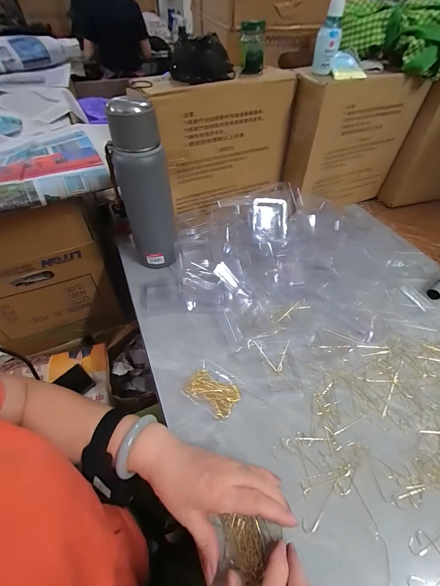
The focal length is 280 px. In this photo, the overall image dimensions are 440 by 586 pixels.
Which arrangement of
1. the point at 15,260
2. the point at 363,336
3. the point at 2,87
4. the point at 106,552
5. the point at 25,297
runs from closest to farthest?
the point at 106,552 < the point at 363,336 < the point at 15,260 < the point at 25,297 < the point at 2,87

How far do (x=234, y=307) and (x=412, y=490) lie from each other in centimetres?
31.9

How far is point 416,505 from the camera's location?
0.308m

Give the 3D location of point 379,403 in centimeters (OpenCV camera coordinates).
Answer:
(21.8, 15.2, 38.0)

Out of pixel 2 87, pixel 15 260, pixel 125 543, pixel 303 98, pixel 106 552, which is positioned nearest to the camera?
pixel 106 552

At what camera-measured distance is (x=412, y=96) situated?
0.562 m

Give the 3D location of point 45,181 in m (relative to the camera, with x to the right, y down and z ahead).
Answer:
(-0.284, -0.182, 0.450)

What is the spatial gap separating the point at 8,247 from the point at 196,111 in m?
0.454

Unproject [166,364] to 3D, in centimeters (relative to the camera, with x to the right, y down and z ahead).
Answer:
(-8.1, 10.8, 42.0)

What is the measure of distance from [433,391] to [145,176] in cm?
53.2

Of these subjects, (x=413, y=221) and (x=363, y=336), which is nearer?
(x=363, y=336)

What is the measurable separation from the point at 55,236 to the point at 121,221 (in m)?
0.177

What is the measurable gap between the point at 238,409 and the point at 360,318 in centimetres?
25.9

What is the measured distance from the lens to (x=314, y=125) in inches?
19.96

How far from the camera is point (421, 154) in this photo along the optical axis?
64.6 centimetres

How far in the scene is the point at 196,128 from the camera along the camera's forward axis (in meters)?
0.489

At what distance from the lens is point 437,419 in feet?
1.208

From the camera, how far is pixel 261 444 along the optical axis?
346mm

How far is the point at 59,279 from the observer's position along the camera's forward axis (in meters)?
0.664

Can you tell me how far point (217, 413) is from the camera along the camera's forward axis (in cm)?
36.6

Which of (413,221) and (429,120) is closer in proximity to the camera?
(429,120)

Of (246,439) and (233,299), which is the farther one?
(233,299)

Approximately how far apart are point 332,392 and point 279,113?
510 millimetres
